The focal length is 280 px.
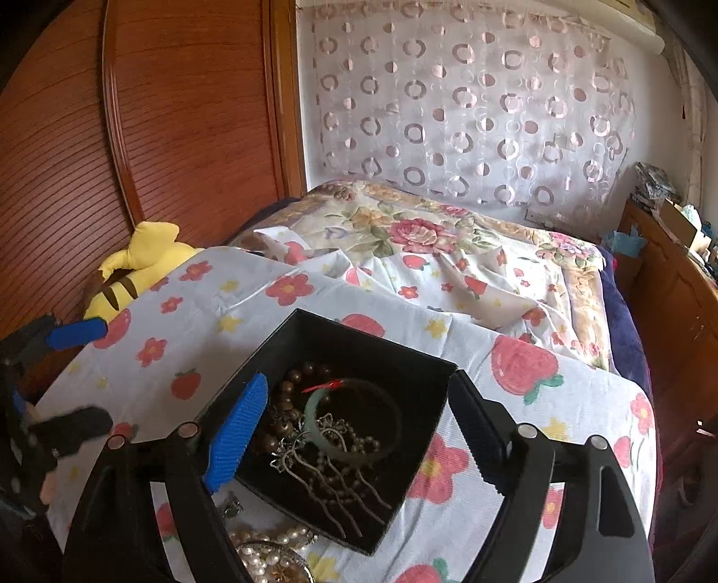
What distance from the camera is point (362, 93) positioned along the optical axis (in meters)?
1.52

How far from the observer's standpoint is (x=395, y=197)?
46.91 inches

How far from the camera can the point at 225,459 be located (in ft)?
0.23

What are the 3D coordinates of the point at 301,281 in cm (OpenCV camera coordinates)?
(-6.8, -2.5, 32.8)

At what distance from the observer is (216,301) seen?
12.10 inches

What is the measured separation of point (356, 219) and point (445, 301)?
518 millimetres

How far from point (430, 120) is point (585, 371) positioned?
181.2 centimetres

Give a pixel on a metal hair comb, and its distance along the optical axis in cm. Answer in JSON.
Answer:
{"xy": [332, 471], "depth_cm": 16.0}

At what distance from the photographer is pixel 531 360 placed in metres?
0.23

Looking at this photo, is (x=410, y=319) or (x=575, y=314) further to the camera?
(x=575, y=314)

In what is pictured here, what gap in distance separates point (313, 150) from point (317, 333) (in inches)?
85.42

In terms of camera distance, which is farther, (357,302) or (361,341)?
(357,302)

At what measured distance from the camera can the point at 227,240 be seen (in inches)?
38.70

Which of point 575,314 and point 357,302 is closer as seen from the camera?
point 357,302

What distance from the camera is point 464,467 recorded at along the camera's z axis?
16.3cm

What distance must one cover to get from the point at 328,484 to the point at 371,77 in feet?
6.81

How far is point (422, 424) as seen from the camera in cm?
17.9

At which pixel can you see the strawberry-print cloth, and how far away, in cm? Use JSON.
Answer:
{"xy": [525, 372], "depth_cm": 21.9}

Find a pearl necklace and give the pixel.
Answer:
(265,552)

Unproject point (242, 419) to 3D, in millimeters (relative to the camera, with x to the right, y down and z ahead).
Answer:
(-41, 42, 87)

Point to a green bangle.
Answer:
[311,422]
